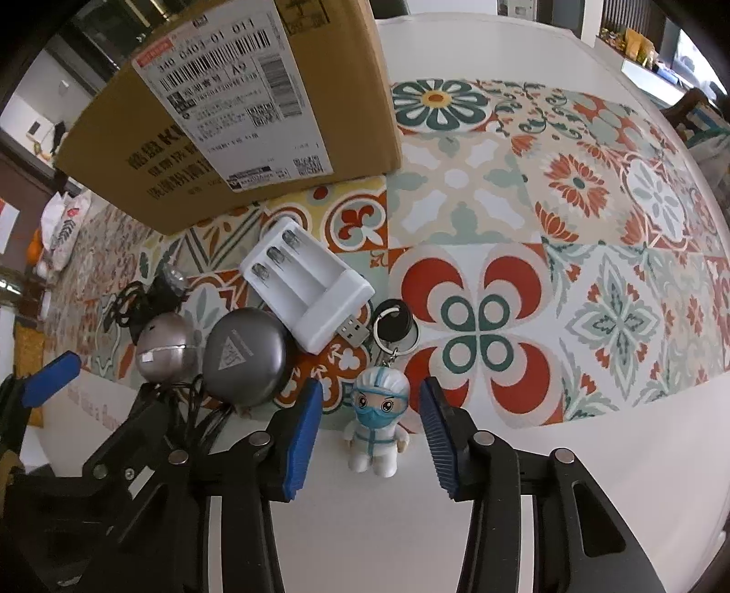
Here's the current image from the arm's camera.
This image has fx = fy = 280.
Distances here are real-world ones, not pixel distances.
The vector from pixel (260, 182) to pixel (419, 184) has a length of 106 millimetres.
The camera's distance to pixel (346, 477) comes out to 131 millimetres.
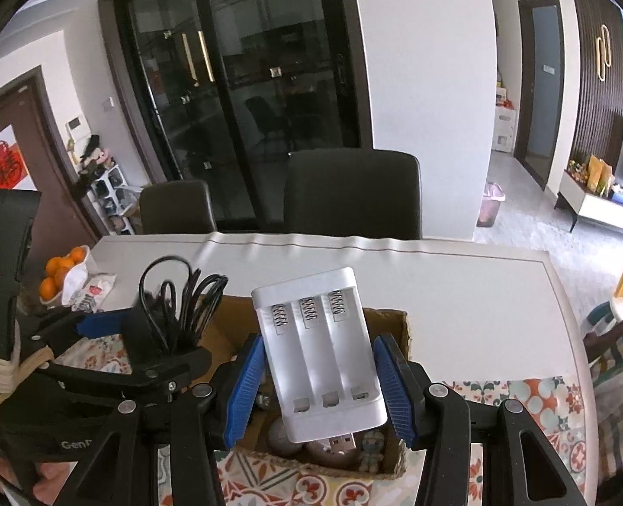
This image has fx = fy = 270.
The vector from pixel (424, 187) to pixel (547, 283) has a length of 1007 millimetres.
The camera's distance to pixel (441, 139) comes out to 1093 millimetres.
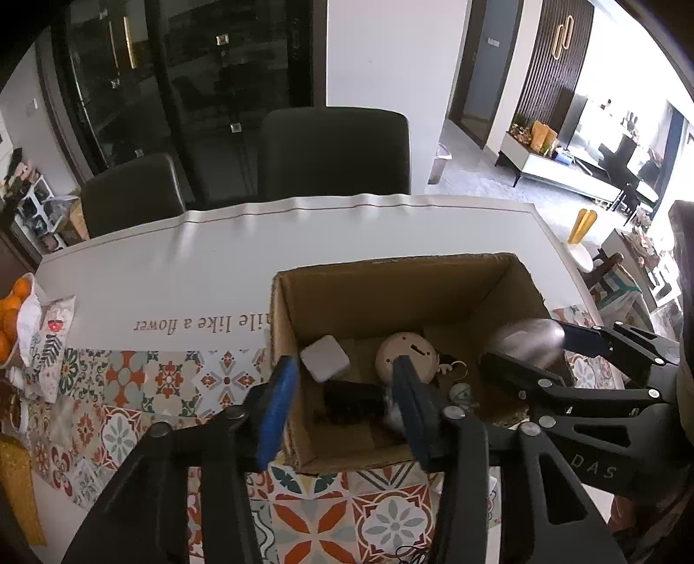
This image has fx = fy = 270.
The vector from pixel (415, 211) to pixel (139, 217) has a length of 627 millimetres.
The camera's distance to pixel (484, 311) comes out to 295 millimetres.
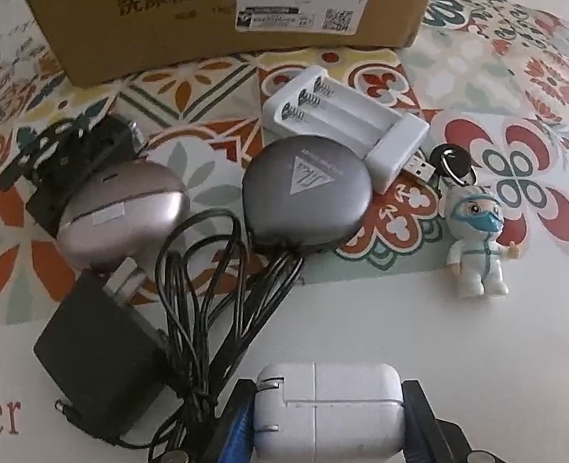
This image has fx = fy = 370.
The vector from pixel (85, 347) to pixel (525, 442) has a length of 190 millimetres.
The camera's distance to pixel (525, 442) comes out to 122 millimetres.
